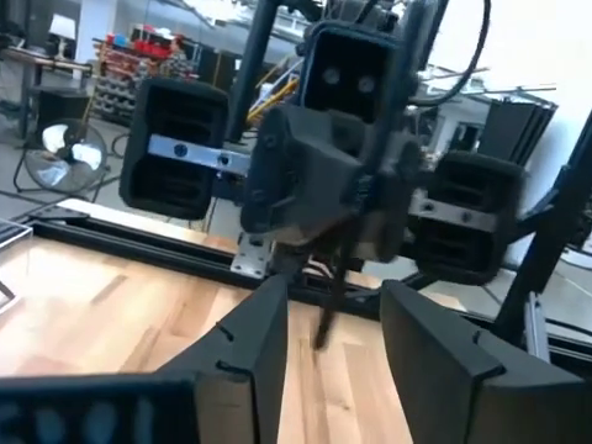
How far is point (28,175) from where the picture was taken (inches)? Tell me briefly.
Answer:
Point (28,175) is at a depth of 117.3 in.
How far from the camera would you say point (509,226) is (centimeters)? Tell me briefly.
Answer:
Point (509,226) sits 18.9 cm from the camera.
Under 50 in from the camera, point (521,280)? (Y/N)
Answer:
Y
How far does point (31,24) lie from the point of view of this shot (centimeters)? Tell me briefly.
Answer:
Point (31,24) is at a depth of 396.0 cm.
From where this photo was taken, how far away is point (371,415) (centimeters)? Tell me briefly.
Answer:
The distance from the camera to point (371,415) is 40.1 cm.
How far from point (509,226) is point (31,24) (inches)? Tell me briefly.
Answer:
The Euclidean distance from point (31,24) to point (509,226) measures 198.3 in.
